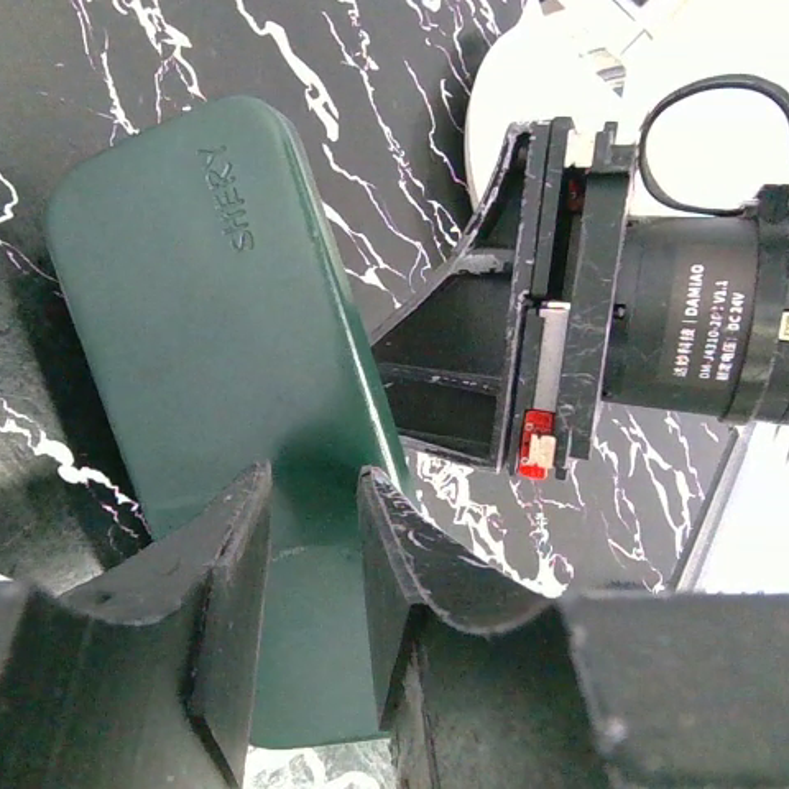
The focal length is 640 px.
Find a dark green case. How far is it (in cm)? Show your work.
Position in the image: (193, 247)
Endpoints: (152, 128), (359, 738)
Size in the image = √((359 − 152)² + (738 − 128)²) = 644 px
Actual size ≈ 17.0 cm
Distance = focal length × actual size / size in the image = 640 × 17.0 / 644 = 16.9 cm
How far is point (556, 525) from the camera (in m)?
0.339
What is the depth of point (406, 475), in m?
0.172
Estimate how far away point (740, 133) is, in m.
0.429
